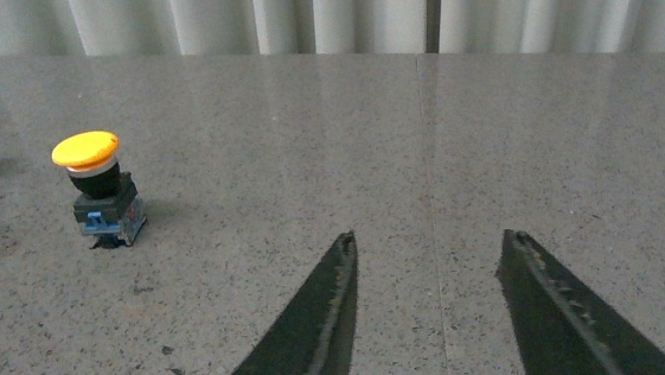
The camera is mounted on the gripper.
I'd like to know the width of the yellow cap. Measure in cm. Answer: Maybe 4 cm.
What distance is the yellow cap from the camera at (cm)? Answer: 30 cm, roughly.
